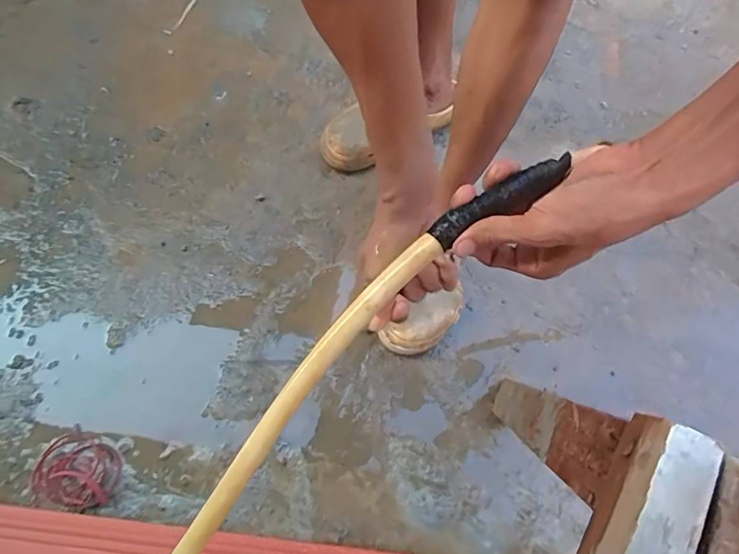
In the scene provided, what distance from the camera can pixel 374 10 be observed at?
1.019 feet

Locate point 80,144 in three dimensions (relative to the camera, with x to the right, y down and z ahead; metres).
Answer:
(-0.520, -0.239, 0.839)

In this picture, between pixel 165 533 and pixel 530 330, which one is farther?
pixel 530 330

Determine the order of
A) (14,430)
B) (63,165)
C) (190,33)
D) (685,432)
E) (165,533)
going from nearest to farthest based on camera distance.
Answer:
(685,432) < (165,533) < (14,430) < (63,165) < (190,33)

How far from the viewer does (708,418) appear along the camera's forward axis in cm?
69.9

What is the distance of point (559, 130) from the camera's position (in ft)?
2.910

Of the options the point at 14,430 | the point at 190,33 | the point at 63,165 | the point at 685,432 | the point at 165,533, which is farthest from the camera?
the point at 190,33

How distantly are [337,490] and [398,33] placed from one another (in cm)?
57.9

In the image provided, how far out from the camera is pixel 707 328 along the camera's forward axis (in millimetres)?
757

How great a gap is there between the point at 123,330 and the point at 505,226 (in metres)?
0.641

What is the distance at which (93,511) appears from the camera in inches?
24.36

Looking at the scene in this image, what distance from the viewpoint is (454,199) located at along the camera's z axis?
337 mm

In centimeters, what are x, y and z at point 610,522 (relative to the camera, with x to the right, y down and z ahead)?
(9.6, 9.8, 18.6)

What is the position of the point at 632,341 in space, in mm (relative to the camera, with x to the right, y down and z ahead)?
(423, 103, 749)

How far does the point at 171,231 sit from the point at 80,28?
49.8 centimetres

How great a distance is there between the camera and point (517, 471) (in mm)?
667

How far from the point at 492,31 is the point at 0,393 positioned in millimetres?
817

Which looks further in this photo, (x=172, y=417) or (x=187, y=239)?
(x=187, y=239)

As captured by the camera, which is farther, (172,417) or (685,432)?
(172,417)

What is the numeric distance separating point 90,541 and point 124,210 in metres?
0.495

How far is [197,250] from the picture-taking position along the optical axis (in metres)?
0.777

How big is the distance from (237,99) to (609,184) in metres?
0.764

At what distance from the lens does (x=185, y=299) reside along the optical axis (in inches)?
29.42
